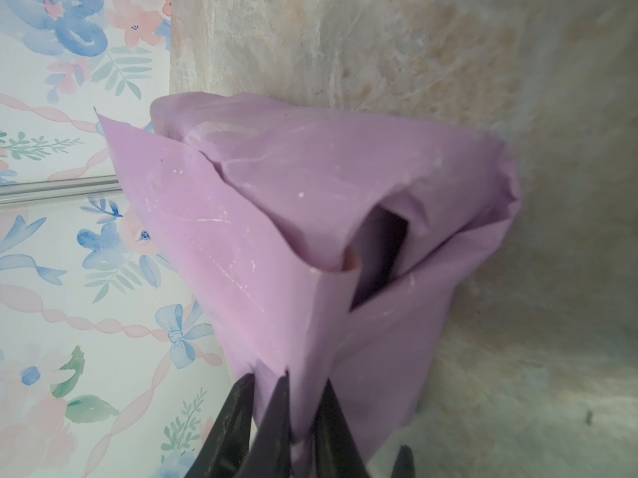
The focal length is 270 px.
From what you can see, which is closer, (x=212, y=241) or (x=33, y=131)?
(x=212, y=241)

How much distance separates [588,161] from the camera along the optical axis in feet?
0.263

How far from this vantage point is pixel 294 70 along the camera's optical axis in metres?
0.176

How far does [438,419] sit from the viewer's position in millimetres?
141

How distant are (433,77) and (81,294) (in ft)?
2.462

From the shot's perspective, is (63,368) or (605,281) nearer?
(605,281)

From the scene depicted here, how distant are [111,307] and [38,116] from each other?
0.377 meters

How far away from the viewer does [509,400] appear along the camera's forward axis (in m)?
0.111

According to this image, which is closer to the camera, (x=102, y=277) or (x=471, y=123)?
(x=471, y=123)

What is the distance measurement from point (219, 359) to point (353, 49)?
2.236ft

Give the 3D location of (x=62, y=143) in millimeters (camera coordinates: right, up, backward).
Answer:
(-523, 183, -516)

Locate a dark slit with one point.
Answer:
[380, 252]

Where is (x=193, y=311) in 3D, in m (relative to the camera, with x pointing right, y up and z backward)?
(-0.317, -0.170, -0.658)

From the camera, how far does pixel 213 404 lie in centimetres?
60.9

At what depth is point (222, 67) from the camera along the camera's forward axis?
0.871 feet

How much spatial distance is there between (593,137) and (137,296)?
2.466 ft

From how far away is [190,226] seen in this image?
0.379 ft

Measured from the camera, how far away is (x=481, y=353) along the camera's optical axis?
0.382ft
